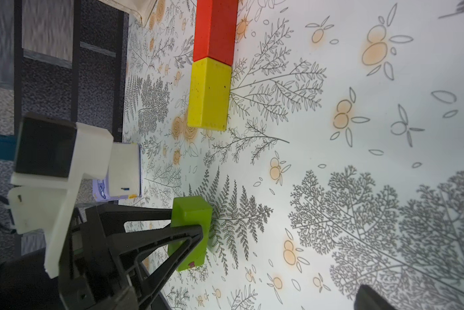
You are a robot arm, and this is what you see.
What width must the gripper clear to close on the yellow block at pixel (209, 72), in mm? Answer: ~39 mm
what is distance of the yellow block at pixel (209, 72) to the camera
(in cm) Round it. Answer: ~21 cm
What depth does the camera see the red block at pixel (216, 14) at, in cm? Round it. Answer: ~20 cm
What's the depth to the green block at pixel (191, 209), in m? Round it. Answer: ~0.21 m
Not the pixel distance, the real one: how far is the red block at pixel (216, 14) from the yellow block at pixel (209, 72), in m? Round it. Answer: ~0.05 m
